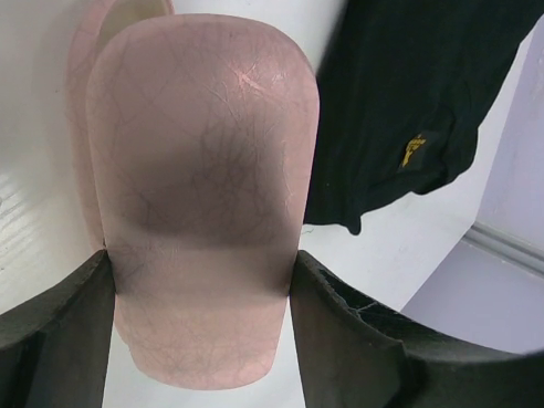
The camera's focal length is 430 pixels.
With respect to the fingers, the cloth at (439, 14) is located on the right.
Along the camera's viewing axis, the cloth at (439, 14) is 26.7 centimeters out.
